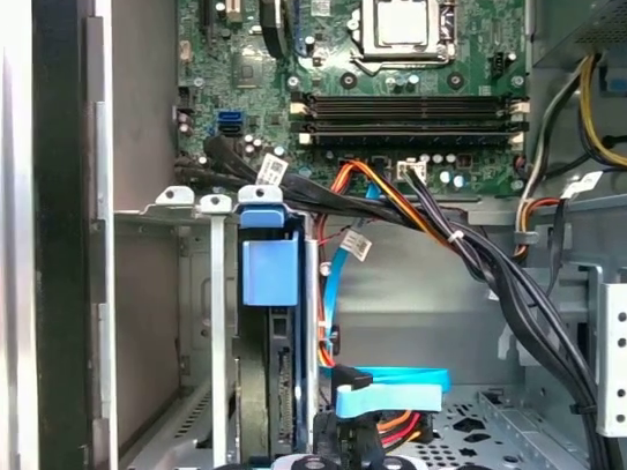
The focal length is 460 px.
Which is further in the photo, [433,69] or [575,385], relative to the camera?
[433,69]

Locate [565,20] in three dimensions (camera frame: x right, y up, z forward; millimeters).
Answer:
(160, 136, 291)

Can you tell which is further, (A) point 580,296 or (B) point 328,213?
(A) point 580,296

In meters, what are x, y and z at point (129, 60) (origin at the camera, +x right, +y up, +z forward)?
(-0.097, 0.092, 0.244)

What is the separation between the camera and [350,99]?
31.9 centimetres

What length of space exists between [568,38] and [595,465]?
24.9 cm

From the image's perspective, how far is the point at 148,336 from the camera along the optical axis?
0.266 metres

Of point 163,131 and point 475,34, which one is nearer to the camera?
point 163,131

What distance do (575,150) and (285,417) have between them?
283 millimetres

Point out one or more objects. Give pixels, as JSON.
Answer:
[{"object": "blue flat cable", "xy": [393, 389]}]

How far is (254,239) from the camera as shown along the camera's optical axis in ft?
0.616

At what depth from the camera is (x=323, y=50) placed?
0.328 meters

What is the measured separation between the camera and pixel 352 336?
0.342 m

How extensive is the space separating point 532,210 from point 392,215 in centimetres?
10.4

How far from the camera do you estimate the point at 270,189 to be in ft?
0.604

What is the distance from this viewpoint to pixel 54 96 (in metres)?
0.168

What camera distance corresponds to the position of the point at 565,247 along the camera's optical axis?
0.268 m

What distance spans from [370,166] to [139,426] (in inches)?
7.85
